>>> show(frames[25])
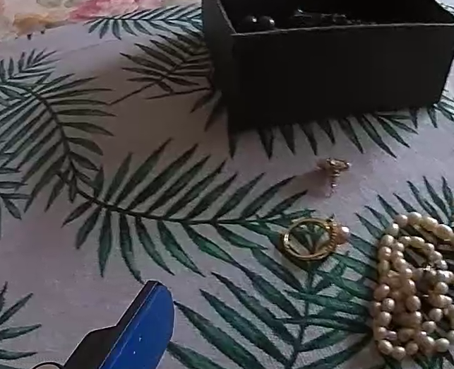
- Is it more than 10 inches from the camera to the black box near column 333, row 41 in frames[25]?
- no
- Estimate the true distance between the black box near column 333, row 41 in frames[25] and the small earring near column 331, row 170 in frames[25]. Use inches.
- 2.4 inches
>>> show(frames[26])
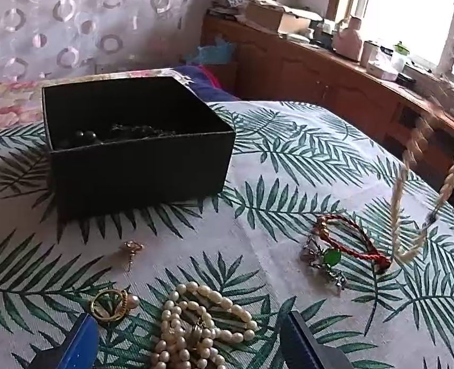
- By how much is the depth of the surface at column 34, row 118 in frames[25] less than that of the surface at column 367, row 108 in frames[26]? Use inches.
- 42.5 inches
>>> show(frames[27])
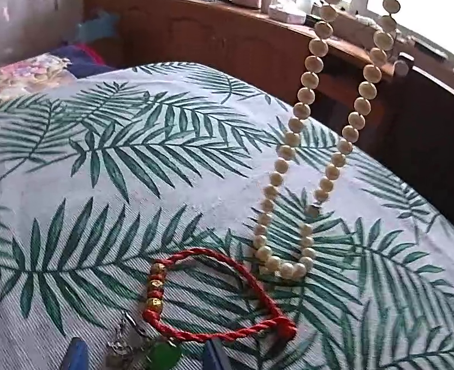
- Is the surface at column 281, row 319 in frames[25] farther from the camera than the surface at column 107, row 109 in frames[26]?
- no
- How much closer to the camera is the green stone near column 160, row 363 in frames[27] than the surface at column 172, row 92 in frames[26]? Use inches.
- 7.7 inches
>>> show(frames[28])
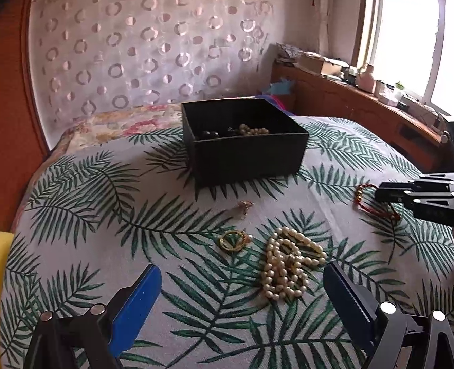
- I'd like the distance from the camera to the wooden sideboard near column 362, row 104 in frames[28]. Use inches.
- 45.8 inches
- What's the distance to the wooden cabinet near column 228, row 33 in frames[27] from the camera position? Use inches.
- 52.6 inches
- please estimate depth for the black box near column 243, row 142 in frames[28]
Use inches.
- 7.8 inches
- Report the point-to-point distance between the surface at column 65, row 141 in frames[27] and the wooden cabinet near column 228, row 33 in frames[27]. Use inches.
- 50.5 inches
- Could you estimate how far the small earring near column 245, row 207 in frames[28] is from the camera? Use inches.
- 7.8 inches
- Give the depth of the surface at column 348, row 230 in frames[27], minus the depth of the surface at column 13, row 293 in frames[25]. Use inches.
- 1.7 inches
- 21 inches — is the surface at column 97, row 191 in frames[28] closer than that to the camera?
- yes
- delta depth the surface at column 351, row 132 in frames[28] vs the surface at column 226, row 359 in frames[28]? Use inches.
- 11.2 inches
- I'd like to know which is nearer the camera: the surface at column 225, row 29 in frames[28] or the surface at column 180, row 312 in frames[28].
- the surface at column 180, row 312 in frames[28]
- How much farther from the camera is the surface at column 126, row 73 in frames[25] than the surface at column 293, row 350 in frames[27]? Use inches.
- 5.5 inches
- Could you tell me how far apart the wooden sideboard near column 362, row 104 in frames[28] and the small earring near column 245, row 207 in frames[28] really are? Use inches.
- 57.3 inches
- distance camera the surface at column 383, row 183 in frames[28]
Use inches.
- 8.9 inches
